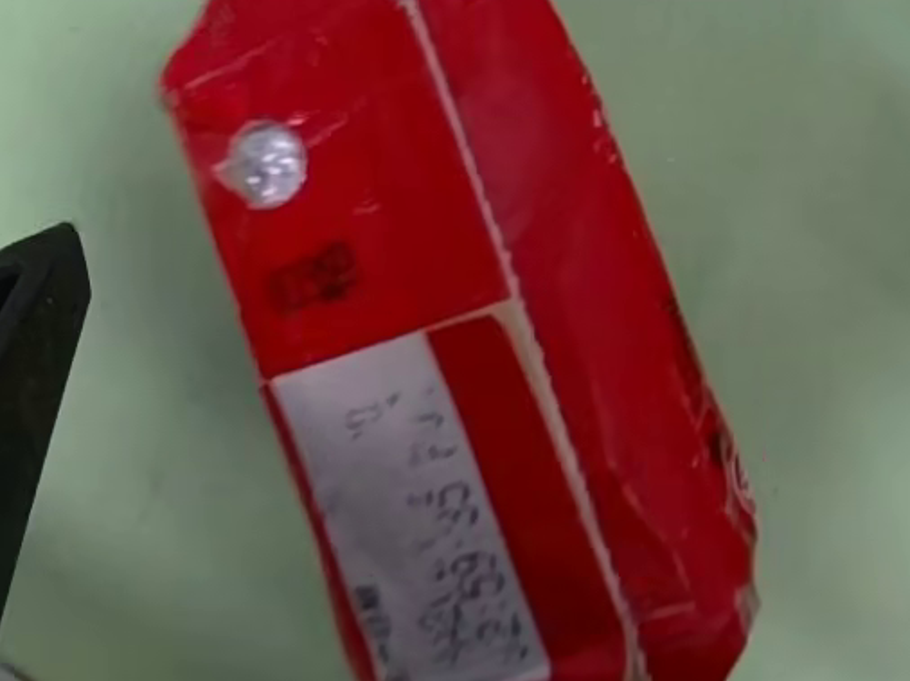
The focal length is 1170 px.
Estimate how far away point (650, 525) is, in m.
0.082
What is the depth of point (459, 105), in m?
0.080
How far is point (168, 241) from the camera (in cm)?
17.3
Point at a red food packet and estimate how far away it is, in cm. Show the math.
Position in the image: (500, 426)
Edge pixels: (275, 419), (670, 289)
Size in the image = sqrt((670 - 275)^2 + (419 - 289)^2) = 416 px
Actual size ≈ 3.0 cm
Distance from the camera = focal length * actual size / size in the image = 1170 * 3.0 / 416 = 8.4 cm
